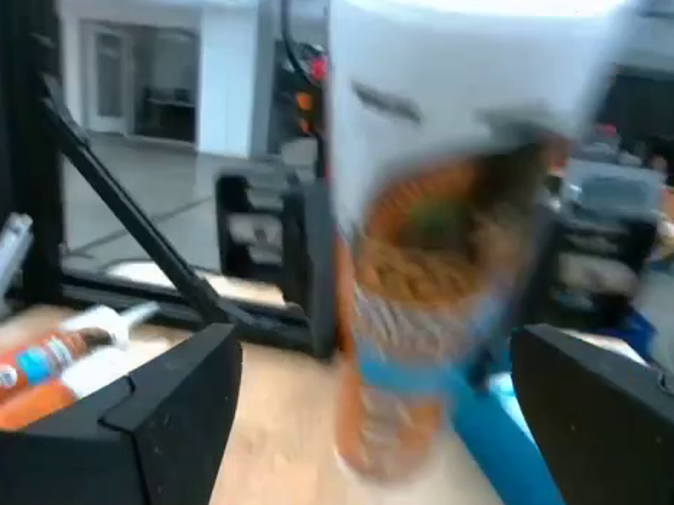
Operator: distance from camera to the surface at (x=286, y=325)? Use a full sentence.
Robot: The surface at (x=286, y=325) lies at roughly 52.6 cm from the camera.
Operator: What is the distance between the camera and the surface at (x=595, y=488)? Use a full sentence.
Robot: The surface at (x=595, y=488) is at a depth of 7.6 cm.
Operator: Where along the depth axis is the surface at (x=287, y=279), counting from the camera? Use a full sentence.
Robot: The distance between the lens and the surface at (x=287, y=279) is 21.1 cm.
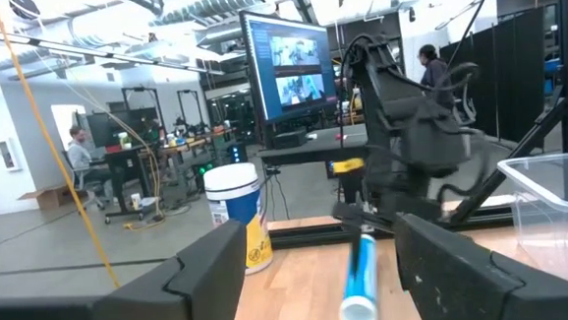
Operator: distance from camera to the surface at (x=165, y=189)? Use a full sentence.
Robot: The surface at (x=165, y=189) lies at roughly 454.5 cm from the camera.
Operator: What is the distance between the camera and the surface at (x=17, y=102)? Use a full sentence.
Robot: The surface at (x=17, y=102) is at a depth of 526.1 cm.
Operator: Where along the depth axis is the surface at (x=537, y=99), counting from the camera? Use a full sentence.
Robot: The distance between the lens and the surface at (x=537, y=99) is 340.2 cm.
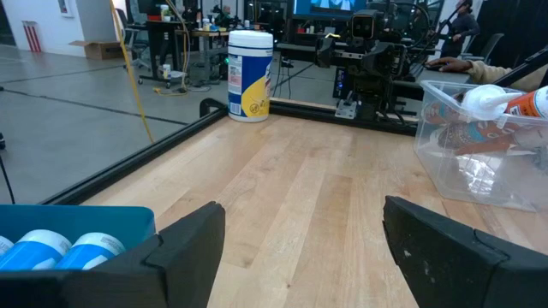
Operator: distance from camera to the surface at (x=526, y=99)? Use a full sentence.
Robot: The surface at (x=526, y=99) lies at roughly 37.6 cm from the camera.
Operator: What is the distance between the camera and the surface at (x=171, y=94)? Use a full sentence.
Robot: The surface at (x=171, y=94) is at a depth of 393.1 cm.
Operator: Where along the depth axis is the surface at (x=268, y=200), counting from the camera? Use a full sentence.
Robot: The distance between the lens and the surface at (x=268, y=200) is 40.9 cm.
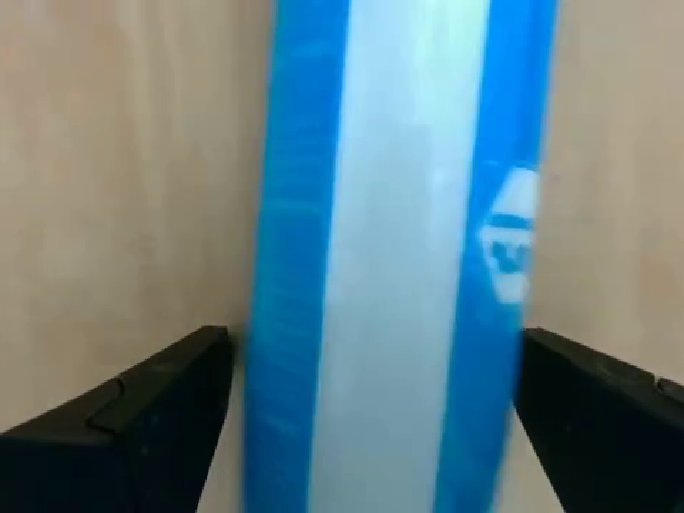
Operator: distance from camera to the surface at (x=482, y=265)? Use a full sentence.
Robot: The surface at (x=482, y=265) lies at roughly 8.2 cm from the camera.
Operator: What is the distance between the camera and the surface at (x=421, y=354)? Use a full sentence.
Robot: The surface at (x=421, y=354) is at a depth of 8.1 cm.
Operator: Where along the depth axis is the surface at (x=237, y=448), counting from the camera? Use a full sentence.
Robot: The distance between the lens and the surface at (x=237, y=448) is 11.0 cm.
